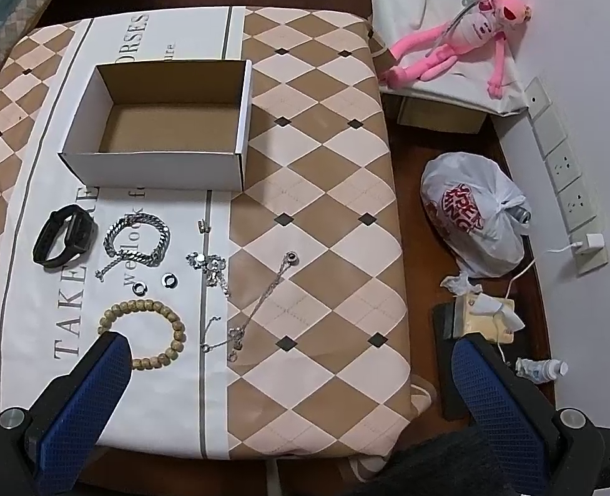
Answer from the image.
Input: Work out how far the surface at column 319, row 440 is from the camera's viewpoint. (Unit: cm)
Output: 31.3 centimeters
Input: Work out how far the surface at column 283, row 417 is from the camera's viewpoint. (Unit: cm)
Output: 31.7 centimeters
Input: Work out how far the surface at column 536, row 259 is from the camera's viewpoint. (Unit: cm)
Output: 78.2 centimeters
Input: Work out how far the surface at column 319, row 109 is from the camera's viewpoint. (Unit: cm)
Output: 42.8 centimeters
